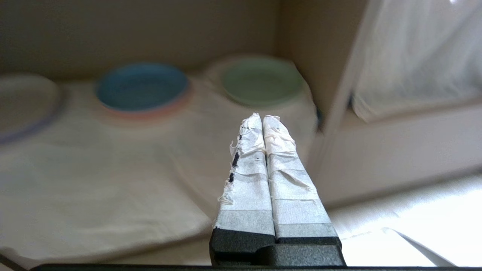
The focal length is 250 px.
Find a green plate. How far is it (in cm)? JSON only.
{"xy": [261, 80], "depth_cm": 59.5}
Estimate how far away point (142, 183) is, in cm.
46.9
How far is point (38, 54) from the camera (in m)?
0.60
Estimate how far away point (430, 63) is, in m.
0.64
